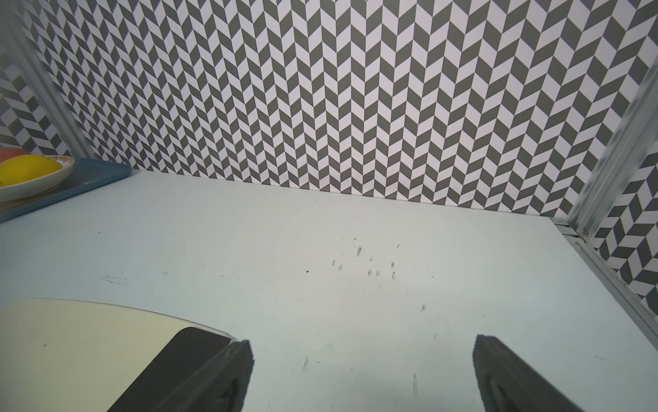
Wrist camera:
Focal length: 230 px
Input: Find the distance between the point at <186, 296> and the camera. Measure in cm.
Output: I'd say 26.9 cm.
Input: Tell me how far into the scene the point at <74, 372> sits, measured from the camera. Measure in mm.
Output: Around 201 mm.
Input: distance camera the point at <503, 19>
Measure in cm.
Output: It's 32.0 cm away.
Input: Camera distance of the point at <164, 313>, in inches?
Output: Roughly 9.9 in from the viewpoint.
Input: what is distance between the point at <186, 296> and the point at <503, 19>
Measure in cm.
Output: Looks like 53.4 cm.
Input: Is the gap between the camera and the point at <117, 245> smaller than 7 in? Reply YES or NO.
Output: NO.
